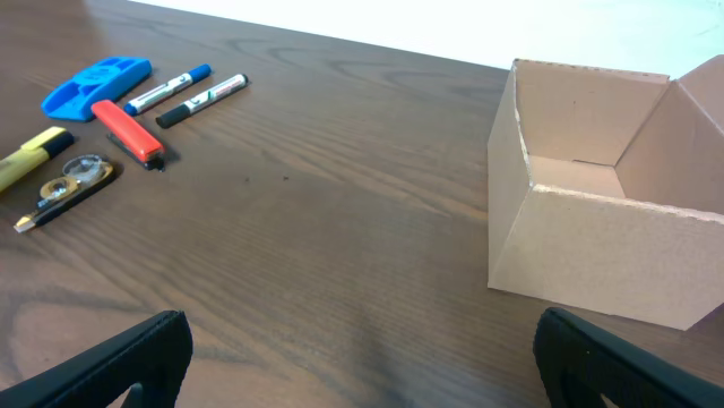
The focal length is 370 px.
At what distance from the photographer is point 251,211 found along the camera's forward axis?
0.327 meters

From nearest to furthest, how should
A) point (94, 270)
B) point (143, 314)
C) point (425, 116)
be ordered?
point (143, 314) < point (94, 270) < point (425, 116)

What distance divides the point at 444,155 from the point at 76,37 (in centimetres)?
66.0

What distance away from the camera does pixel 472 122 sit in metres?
0.443

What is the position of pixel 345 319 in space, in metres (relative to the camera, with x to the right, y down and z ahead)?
(-0.009, 0.080, 0.253)

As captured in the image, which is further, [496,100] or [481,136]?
[496,100]

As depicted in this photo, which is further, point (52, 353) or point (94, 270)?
point (94, 270)

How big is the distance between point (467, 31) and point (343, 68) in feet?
0.638

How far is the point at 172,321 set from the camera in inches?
3.54

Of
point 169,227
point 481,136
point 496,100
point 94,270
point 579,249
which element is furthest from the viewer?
point 496,100

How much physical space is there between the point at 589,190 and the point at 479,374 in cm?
22.9

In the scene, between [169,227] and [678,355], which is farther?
[169,227]

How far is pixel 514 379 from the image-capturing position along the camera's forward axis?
0.740 feet

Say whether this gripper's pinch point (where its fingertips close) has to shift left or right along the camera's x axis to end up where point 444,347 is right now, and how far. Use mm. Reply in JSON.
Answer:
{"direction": "right", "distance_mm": 56}

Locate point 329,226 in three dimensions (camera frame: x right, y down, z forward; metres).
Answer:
(-0.025, 0.020, 0.316)

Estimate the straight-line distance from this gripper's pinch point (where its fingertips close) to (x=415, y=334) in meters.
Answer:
0.165

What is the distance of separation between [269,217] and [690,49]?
544mm

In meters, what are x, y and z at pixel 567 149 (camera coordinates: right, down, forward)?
(0.215, -0.055, 0.377)

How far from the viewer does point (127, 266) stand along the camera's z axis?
0.920 ft

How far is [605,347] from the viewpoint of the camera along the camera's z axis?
0.070 m

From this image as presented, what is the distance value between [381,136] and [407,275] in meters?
0.189

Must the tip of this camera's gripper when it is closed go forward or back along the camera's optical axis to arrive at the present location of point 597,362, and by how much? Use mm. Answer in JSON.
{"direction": "back", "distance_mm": 25}

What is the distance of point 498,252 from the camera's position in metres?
0.258

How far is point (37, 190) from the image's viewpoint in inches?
13.40

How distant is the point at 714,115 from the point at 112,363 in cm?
37.6

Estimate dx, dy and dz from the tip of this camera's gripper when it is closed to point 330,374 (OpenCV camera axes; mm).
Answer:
(-17, 71, 131)

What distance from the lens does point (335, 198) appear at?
13.40 inches
